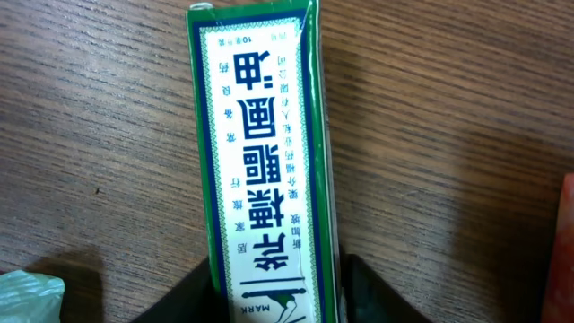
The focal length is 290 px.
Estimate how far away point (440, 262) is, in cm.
9.8
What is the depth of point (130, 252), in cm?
9.8
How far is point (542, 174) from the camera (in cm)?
9.7
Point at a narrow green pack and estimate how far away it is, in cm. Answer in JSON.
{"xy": [256, 40], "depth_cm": 6.8}
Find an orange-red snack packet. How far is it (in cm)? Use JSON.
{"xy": [559, 299], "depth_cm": 9.1}
